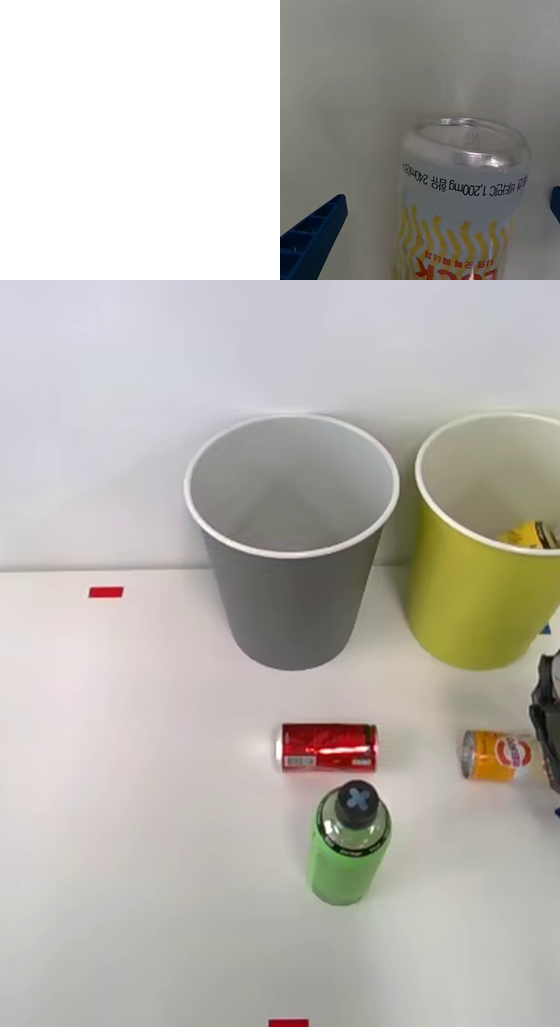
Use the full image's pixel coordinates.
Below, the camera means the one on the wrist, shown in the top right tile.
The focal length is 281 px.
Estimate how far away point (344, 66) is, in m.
0.146
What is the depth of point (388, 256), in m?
0.167
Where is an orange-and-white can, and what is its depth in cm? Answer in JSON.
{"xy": [463, 233], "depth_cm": 9.6}
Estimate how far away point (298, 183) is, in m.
0.167
